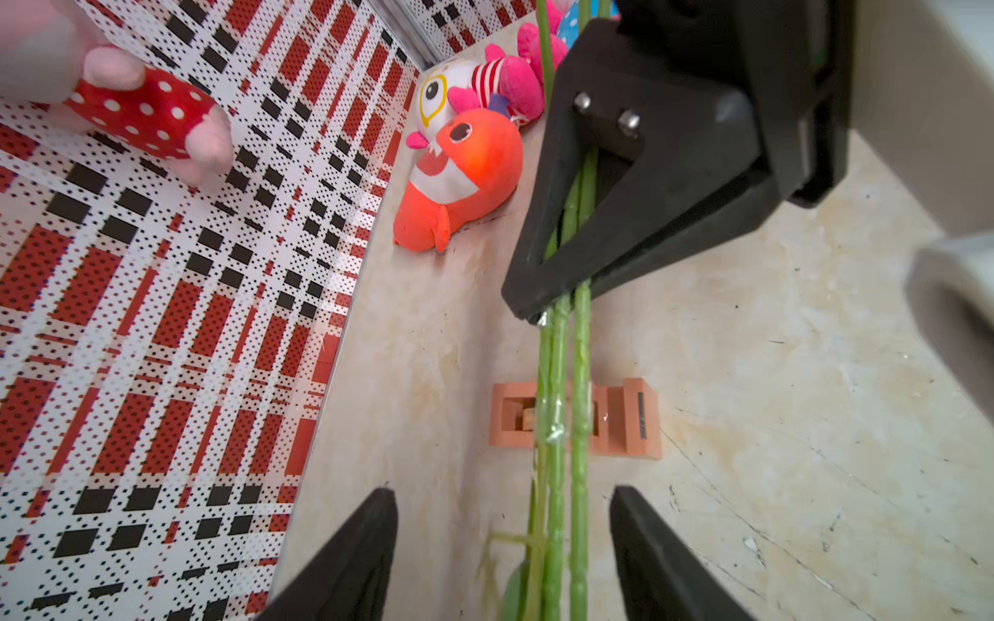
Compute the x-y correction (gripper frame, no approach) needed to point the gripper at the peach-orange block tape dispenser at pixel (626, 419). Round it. 3 inches right and 3 inches down
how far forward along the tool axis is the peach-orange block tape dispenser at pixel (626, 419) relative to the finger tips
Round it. about 4 inches
